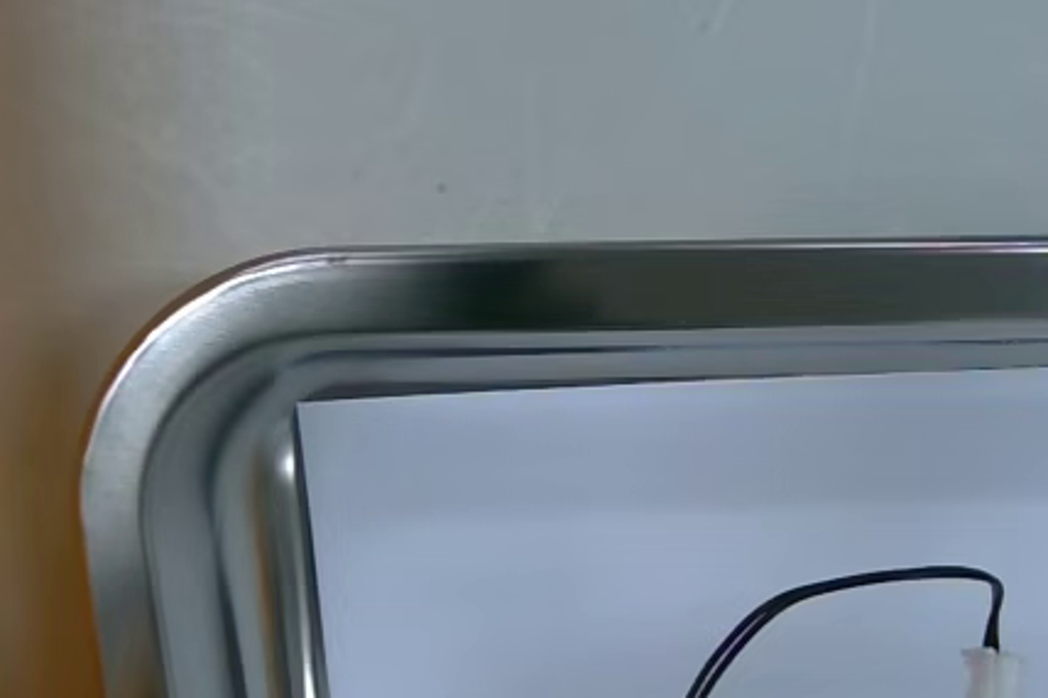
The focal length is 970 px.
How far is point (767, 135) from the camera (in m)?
0.158
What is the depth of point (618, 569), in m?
0.176
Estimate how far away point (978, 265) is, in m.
0.135
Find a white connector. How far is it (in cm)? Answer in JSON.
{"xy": [995, 689], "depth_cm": 18.8}
